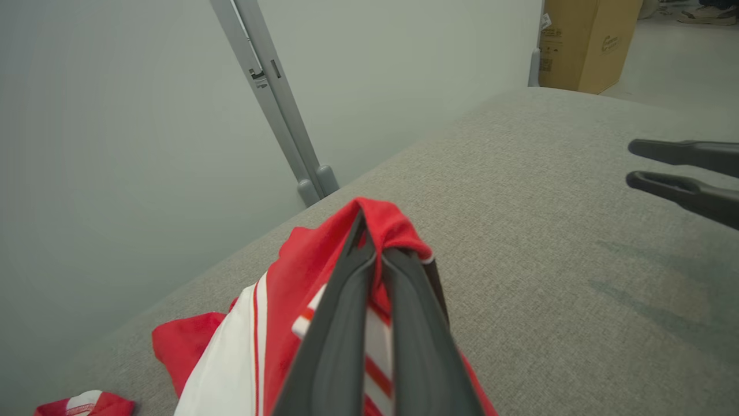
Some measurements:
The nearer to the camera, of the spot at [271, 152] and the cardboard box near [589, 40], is the spot at [271, 152].
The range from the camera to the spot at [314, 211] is 37.9 cm.
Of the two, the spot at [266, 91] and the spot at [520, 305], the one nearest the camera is the spot at [520, 305].
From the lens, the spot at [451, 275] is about 24.3 cm away.
